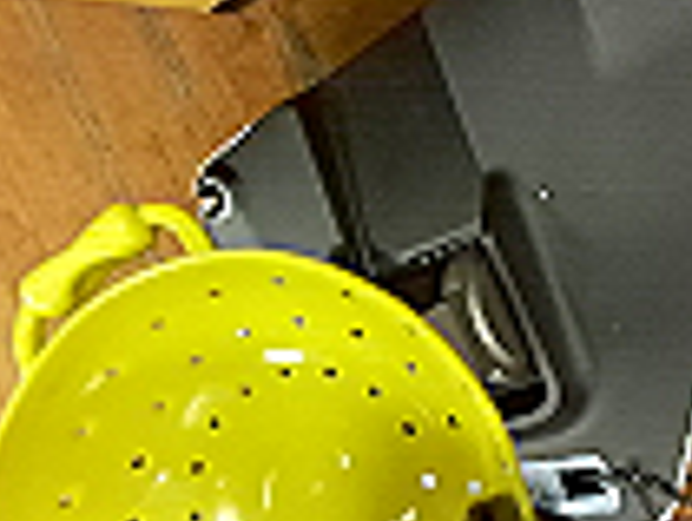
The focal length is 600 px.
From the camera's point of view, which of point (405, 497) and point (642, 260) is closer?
point (405, 497)

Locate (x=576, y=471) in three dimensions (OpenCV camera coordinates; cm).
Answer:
(20.7, 19.0, 51.2)

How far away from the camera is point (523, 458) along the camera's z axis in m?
0.54

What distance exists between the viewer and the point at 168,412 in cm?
14.5

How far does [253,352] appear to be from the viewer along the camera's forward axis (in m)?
0.14

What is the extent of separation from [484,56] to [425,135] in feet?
0.37

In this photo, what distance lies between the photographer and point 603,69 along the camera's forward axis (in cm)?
45.8

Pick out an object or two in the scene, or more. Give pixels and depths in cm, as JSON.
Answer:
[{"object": "yellow perforated plastic colander bowl", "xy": [247, 431], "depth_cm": 14.7}, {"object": "wooden floor", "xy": [16, 122], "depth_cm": 157.2}]

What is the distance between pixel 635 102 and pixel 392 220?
0.934ft

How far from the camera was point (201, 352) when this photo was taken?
0.14 m

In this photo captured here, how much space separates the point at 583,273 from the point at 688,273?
8.4 cm

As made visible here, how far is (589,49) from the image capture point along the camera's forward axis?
46.2 cm

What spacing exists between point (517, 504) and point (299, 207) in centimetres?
59.8

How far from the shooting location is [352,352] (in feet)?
0.46

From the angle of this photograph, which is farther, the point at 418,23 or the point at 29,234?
the point at 29,234

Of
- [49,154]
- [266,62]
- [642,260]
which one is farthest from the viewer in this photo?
[49,154]

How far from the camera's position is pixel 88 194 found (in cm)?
147.8

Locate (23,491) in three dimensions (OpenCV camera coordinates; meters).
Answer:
(-0.067, 0.048, 0.133)
